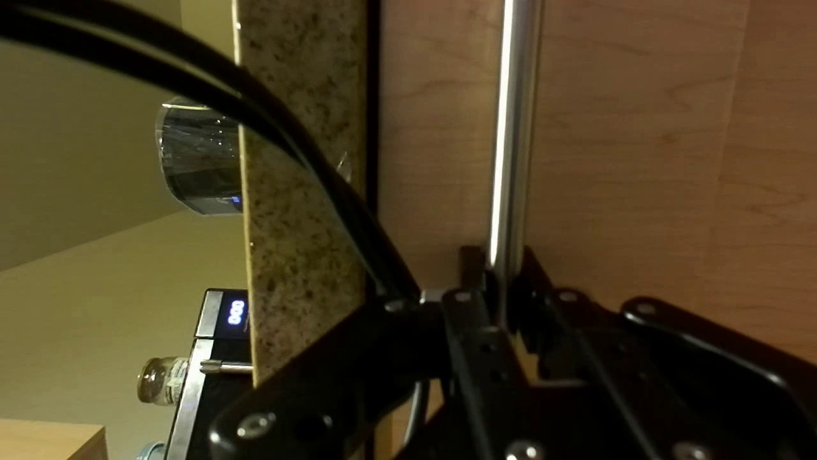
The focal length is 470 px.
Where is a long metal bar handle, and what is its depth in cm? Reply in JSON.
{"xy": [509, 184], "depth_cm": 15.0}
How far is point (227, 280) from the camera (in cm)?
329.4
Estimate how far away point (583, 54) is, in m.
0.174
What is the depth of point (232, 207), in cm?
62.6
